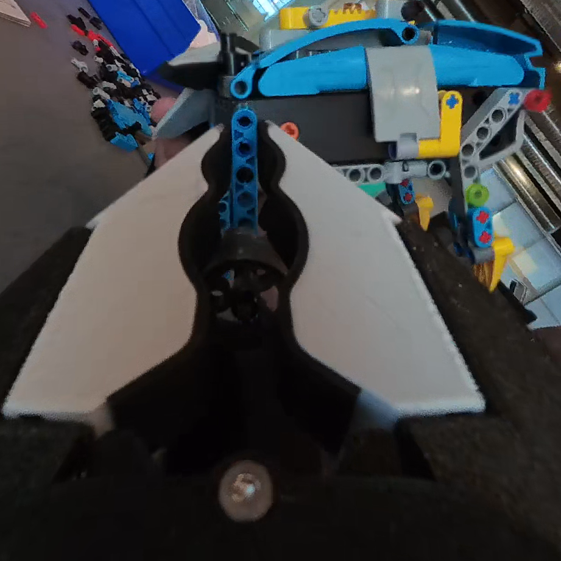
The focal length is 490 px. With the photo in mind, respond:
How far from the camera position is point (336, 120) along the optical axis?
165 mm

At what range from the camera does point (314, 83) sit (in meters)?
0.158

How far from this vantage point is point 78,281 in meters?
0.082

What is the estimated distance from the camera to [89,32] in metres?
0.483

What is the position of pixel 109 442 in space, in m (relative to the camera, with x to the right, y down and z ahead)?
(-0.021, 0.018, 0.064)

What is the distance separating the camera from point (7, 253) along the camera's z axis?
0.220 m

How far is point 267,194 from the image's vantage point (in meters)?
0.128

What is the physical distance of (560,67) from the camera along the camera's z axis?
15.451 ft

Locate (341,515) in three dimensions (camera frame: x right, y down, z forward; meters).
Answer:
(0.006, 0.022, 0.057)

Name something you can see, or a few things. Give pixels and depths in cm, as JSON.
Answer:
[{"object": "black wheel", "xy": [240, 275], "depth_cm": 13.9}, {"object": "blue holed beam", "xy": [243, 177], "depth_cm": 14.0}]

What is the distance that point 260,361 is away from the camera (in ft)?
0.588
